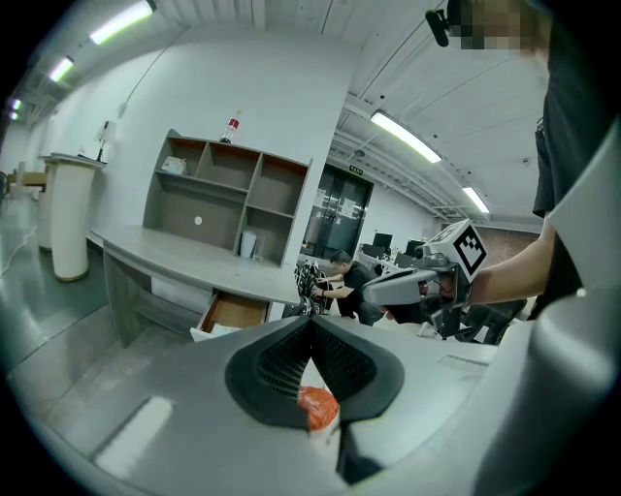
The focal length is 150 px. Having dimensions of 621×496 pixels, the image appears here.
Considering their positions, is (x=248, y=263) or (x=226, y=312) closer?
(x=226, y=312)

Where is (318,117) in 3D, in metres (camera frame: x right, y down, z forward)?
(0.051, -0.841, 0.791)

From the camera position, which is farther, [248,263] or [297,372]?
[248,263]

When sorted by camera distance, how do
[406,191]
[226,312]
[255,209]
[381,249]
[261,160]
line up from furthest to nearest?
[406,191]
[381,249]
[255,209]
[261,160]
[226,312]

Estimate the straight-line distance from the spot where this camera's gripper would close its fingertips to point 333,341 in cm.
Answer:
3.3

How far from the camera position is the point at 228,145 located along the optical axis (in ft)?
2.043

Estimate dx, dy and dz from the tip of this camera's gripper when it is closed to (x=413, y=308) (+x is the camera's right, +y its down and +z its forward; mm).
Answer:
(150, 46, 78)

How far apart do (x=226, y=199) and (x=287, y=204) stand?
1.189 ft

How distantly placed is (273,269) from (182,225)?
2.136ft

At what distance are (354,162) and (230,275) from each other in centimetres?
374.8

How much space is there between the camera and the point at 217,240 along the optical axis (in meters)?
0.788

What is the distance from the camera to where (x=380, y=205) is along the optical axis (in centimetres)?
382.2

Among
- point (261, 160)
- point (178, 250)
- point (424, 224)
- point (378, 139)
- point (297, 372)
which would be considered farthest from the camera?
point (424, 224)

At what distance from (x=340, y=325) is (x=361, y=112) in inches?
96.92

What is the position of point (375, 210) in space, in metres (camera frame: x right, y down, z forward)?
(1.803, -0.935, 3.819)

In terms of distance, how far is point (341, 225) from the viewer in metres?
3.798

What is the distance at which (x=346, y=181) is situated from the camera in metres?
3.658

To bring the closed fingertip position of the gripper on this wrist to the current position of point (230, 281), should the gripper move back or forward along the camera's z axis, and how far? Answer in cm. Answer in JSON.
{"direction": "forward", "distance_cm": 34.3}

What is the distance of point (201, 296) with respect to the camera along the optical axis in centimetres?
43.4

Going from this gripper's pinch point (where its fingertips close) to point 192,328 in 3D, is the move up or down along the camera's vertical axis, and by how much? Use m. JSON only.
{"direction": "down", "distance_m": 0.181}

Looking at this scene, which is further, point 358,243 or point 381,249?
point 358,243

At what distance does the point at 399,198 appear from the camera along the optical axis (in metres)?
3.868

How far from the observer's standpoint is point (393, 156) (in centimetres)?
253.5

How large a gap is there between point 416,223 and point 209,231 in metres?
5.183

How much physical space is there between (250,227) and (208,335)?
0.620 metres

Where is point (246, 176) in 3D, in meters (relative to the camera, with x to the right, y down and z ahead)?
(-0.373, -0.395, 0.771)

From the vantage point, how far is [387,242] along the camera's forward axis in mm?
3017
